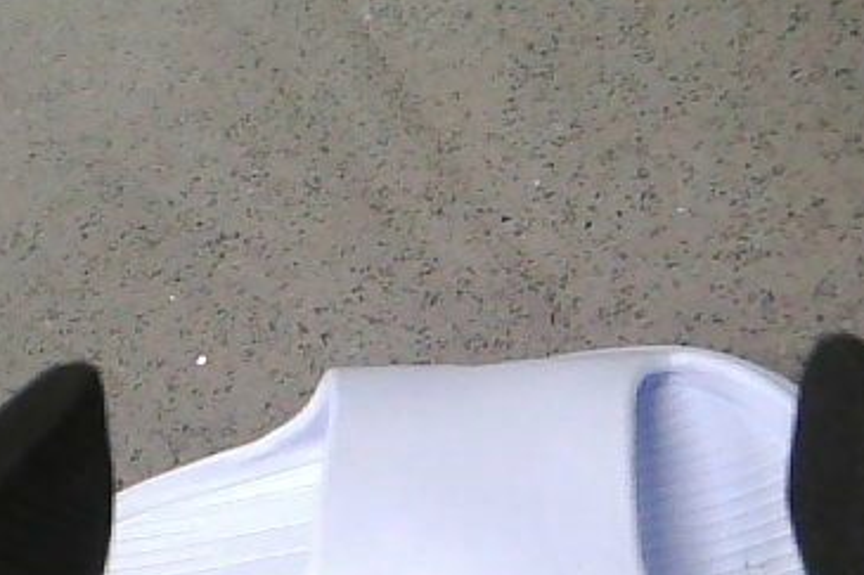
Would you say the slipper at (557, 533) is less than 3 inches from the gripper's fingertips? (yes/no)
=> no
